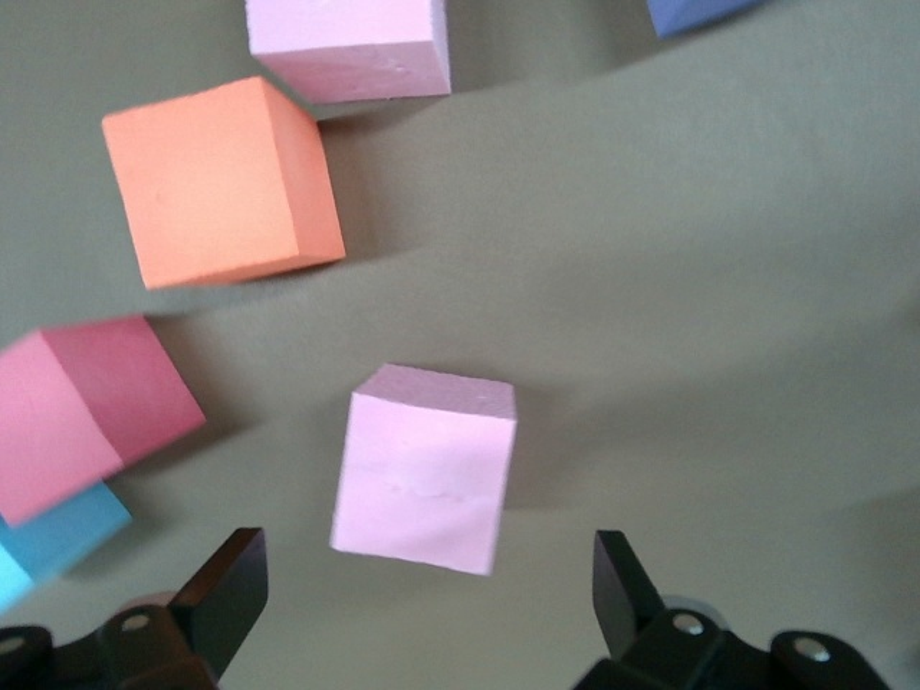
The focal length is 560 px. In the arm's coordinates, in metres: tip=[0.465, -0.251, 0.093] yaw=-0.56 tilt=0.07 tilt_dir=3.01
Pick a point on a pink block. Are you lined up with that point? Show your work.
Pink block: pixel (429, 442)
Spot straight below the gripper: (444, 505)
Gap right in the picture ≈ -0.005 m
Gap up in the picture ≈ 0.024 m
Picture right, in the arm's axes = (cos(yaw), sin(yaw)) = (cos(-0.56), sin(-0.56)) = (0.847, -0.531)
Picture up, in the arm's axes = (-sin(yaw), cos(yaw)) = (0.531, 0.847)
Move = gap right × picture right + gap up × picture up = -0.005 × (0.847, -0.531) + 0.024 × (0.531, 0.847) = (0.009, 0.023) m
New position = tip + move = (0.465, -0.251) + (0.009, 0.023) = (0.474, -0.228) m
Length of the move = √(0.009² + 0.023²) = 0.025 m
Lined up (within 0.02 m)? 0.025 ≥ 0.02, so no
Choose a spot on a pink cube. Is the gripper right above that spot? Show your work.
Pink cube: pixel (94, 394)
Spot straight below the gripper: (444, 505)
Gap right in the picture ≈ -0.137 m
Gap up in the picture ≈ 0.042 m
Picture right, in the arm's axes = (cos(yaw), sin(yaw)) = (cos(-0.56), sin(-0.56)) = (0.847, -0.531)
Picture up, in the arm's axes = (-sin(yaw), cos(yaw)) = (0.531, 0.847)
Move = gap right × picture right + gap up × picture up = -0.137 × (0.847, -0.531) + 0.042 × (0.531, 0.847) = (-0.094, 0.108) m
New position = tip + move = (0.465, -0.251) + (-0.094, 0.108) = (0.371, -0.143) m
Length of the move = √((-0.094)² + 0.108²) = 0.143 m
Lined up (within 0.02 m)? 0.143 ≥ 0.02, so no
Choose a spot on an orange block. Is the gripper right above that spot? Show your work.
Orange block: pixel (222, 171)
Spot straight below the gripper: (444, 505)
Gap right in the picture ≈ -0.075 m
Gap up in the picture ≈ 0.122 m
Picture right, in the arm's axes = (cos(yaw), sin(yaw)) = (cos(-0.56), sin(-0.56)) = (0.847, -0.531)
Picture up, in the arm's axes = (-sin(yaw), cos(yaw)) = (0.531, 0.847)
Move = gap right × picture right + gap up × picture up = -0.075 × (0.847, -0.531) + 0.122 × (0.531, 0.847) = (0.001, 0.143) m
New position = tip + move = (0.465, -0.251) + (0.001, 0.143) = (0.466, -0.108) m
Length of the move = √(0.001² + 0.143²) = 0.143 m
Lined up (within 0.02 m)? 0.143 ≥ 0.02, so no
